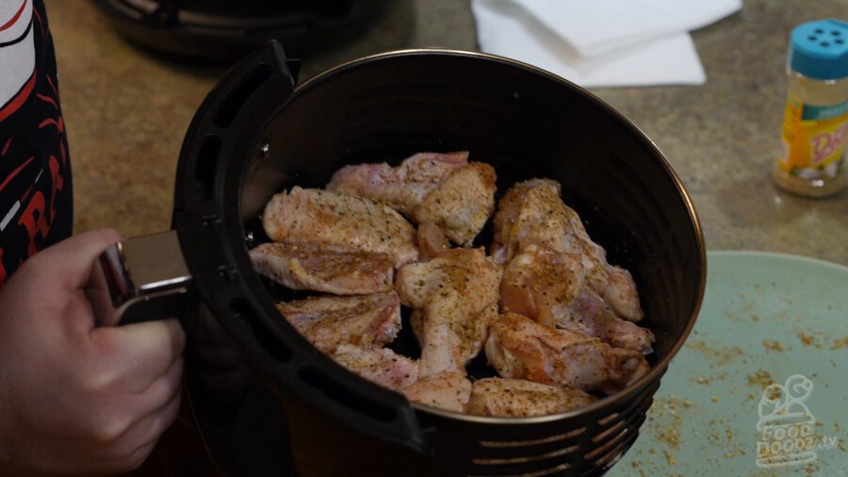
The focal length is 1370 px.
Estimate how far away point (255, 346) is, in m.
0.596
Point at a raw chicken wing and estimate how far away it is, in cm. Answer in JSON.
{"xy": [559, 356], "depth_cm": 69.9}
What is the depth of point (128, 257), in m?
0.599
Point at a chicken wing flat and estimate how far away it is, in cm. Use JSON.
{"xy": [429, 191], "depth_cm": 78.4}
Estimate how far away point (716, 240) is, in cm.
97.4
